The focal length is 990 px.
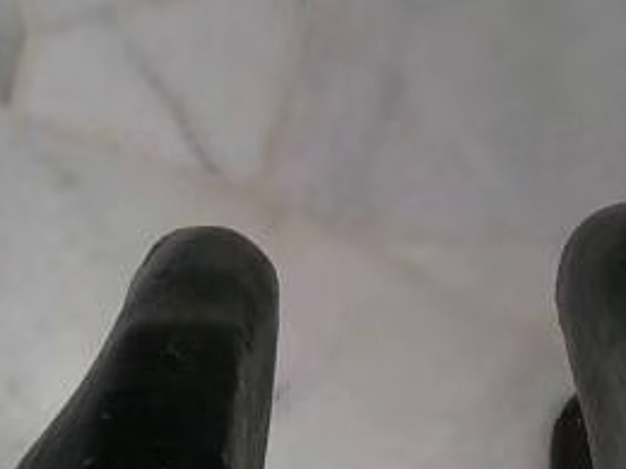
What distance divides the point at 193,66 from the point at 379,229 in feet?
0.557

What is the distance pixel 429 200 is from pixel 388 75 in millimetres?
89

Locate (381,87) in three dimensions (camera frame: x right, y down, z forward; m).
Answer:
(0.046, -0.099, 0.646)

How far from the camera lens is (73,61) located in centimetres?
67.7

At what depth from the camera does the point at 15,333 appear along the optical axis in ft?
2.211

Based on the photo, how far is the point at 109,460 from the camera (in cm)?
6.3

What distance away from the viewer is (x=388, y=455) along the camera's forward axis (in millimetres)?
629

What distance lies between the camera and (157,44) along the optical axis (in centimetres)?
66.9

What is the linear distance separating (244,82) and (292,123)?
44mm

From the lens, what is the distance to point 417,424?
0.628 metres

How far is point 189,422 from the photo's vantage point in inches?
2.65

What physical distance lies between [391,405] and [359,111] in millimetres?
196

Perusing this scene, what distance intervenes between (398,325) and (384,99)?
0.151m

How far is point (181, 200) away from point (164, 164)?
28 millimetres

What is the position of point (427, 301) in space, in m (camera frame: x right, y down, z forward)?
(0.075, 0.044, 0.634)

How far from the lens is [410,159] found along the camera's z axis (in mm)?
641

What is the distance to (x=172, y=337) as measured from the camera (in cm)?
7.6

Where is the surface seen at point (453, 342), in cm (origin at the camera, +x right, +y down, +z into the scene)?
(9.1, 7.0, 62.9)
